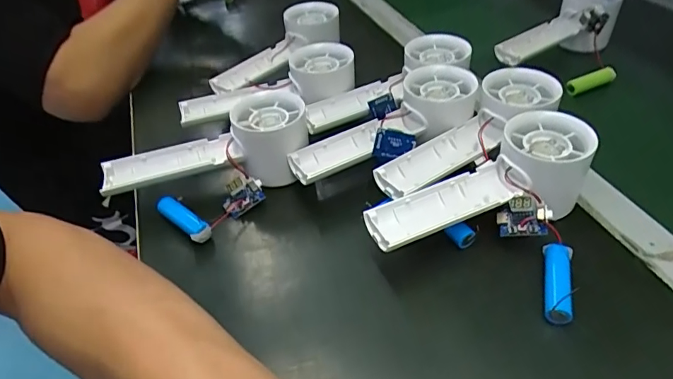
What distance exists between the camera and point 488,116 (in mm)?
372

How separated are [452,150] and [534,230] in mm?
91

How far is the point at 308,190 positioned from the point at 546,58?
1.098ft

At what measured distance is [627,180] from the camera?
672 millimetres

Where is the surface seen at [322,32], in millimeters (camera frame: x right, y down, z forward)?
(-16, -171, 523)

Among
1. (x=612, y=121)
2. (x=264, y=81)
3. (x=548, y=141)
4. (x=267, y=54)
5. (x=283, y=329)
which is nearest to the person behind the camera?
(x=283, y=329)

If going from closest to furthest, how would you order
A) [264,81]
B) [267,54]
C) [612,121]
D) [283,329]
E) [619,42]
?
[283,329] < [264,81] < [267,54] < [619,42] < [612,121]

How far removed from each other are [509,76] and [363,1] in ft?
1.26

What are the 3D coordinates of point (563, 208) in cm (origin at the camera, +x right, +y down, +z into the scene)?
(16.0, 1.3, 33.9)

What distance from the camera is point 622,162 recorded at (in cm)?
66.0

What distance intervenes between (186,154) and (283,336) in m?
0.17

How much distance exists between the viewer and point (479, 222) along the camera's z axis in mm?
314

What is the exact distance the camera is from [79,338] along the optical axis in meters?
0.23

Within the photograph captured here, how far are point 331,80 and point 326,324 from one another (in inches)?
8.71

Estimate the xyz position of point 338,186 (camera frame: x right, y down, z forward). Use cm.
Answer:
(0.2, -0.3, 39.3)

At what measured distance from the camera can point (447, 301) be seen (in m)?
0.30

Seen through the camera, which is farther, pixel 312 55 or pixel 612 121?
pixel 612 121

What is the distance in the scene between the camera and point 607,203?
1.077 feet

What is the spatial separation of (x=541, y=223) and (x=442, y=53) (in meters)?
0.21

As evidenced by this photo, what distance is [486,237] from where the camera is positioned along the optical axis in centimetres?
31.5

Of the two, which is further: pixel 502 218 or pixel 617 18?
pixel 617 18

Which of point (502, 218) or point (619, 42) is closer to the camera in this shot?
point (502, 218)

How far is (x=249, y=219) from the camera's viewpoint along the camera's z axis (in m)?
0.36
